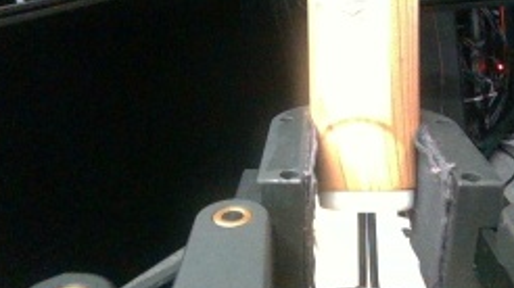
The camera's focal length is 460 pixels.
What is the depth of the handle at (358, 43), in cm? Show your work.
Actual span ≈ 2.4 cm
Opposite edges: (307, 44), (418, 42)
Span in pixels = √((418 − 307)² + (44 − 42)²) = 111 px
Depth = focal length × actual span / span in pixels = 460 × 2.4 / 111 = 9.9 cm
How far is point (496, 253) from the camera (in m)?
0.071
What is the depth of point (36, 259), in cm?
104.4
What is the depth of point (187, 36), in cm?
129.5
